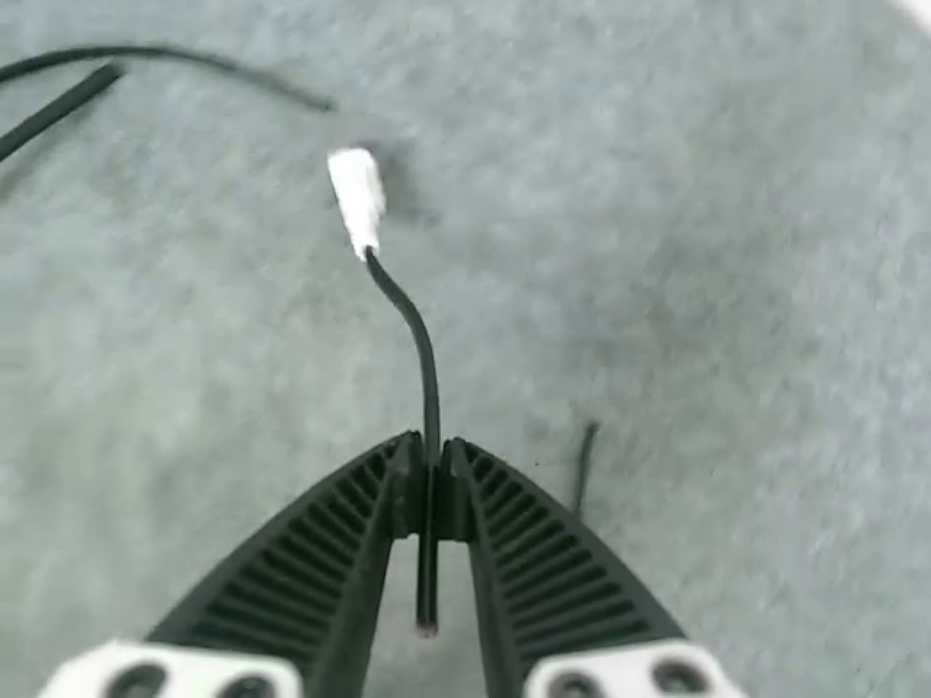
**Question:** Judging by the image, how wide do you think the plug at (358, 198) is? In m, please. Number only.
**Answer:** 0.018

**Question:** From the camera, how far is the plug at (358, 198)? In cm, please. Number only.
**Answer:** 22.4

